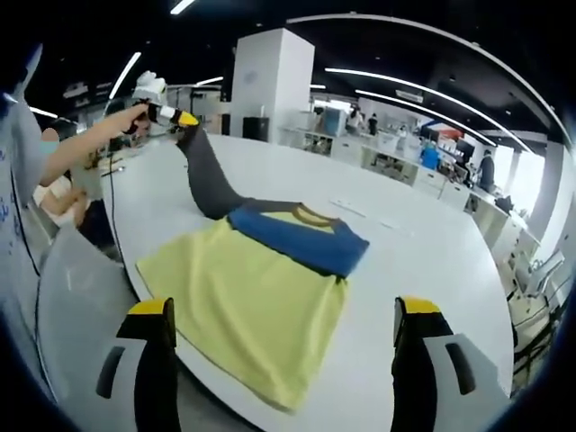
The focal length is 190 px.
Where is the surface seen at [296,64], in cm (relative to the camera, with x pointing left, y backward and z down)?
(-21.6, -246.8, -259.1)

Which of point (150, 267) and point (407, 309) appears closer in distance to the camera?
point (407, 309)

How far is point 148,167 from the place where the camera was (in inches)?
30.99

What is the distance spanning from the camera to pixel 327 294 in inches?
11.54

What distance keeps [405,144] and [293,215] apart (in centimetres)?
226.4

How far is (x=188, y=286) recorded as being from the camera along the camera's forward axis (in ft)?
0.906

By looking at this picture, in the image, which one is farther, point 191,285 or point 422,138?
point 422,138

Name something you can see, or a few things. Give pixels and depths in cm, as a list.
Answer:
- yellow T-shirt (252, 306): 26.8 cm
- white table (432, 261): 38.4 cm
- blue panel (301, 238): 42.3 cm
- dark grey sleeve (209, 175): 43.4 cm

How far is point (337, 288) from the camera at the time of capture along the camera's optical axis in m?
0.308

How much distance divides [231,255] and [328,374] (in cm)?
27.5

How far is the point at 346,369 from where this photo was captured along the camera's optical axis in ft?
0.609

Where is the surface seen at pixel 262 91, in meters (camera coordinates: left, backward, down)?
(0.348, -2.597, -2.038)

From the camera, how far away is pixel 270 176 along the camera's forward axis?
757 millimetres

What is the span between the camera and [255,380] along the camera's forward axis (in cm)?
16.8

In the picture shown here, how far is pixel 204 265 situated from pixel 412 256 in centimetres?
48.5

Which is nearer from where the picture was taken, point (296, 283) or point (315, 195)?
point (296, 283)

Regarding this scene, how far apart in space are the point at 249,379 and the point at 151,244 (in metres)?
0.342

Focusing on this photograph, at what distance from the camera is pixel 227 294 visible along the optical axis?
278 mm
